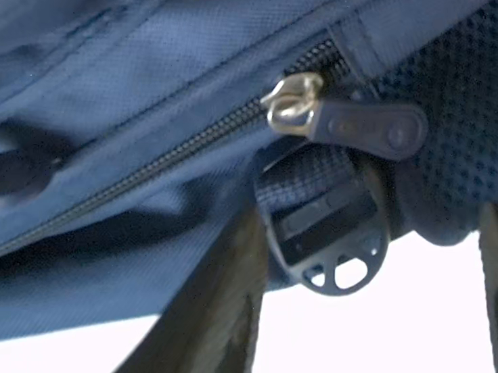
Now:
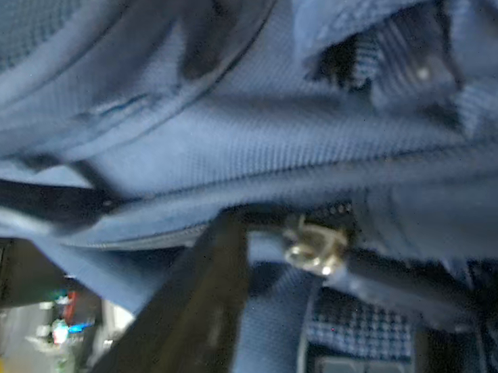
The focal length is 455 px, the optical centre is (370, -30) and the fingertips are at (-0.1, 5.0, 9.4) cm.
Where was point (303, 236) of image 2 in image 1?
[285, 90]
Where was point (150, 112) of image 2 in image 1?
[117, 25]
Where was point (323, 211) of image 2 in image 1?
[303, 58]
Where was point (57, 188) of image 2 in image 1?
out of view
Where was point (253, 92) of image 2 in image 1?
out of view
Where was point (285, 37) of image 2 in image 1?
out of view
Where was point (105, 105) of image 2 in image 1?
[75, 23]
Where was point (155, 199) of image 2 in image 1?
[120, 128]
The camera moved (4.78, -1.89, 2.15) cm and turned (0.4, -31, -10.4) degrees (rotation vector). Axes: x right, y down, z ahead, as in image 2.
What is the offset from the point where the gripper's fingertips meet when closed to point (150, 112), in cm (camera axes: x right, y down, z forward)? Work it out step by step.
In image 1: (117, 25)
Lens distortion: small
Corrected for the turn = (117, 25) rotated by (-0.4, 31, 10.4) degrees = (379, 1)
Disparity in x = 379 - 150 = 229 px
Pixels from centre = 379 - 370 = 9 px
Depth = (focal length * move right - pixels from centre * move ahead) / disparity = (455 * 4.78 - 9 * 2.15) / 229 = (2174.9 - 19.35) / 229 = 2155.55 / 229 = 9.4 cm
Right of the camera = (x - centre x) * depth / focal length = (150 - 370) * 9.4 / 455 = -4.5 cm
Down from the camera = (y - centre y) * depth / focal length = (112 - (-30)) * 9.4 / 455 = 2.9 cm
From the fingertips = (right, down, depth) - fingertips = (-4.5, 2.9, 9.4) - (-0.1, 5.0, 9.4) = (-4.4, -2.1, 0.0) cm
Between the fingers? no
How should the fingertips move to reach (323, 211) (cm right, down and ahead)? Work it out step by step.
In image 1: (303, 58)
Lens distortion: small
Corrected for the turn = (303, 58) rotated by (-0.4, 31, 10.4) degrees = (541, 76)
Disparity in x = 541 - 323 = 218 px
Pixels from centre = 541 - 370 = 171 px
Depth = (focal length * move right - pixels from centre * move ahead) / disparity = (455 * 4.78 - 171 * 2.15) / 218 = (2174.9 - 367.65) / 218 = 1807.25 / 218 = 8.3 cm
Right of the camera ≈ -0.9 cm
Down from the camera ≈ 4.1 cm
From the fingertips = (right, down, depth) - fingertips = (-0.9, 4.1, 8.3) - (-0.1, 5.0, 9.4) = (-0.8, -0.9, -1.1) cm
Between the fingers? maybe
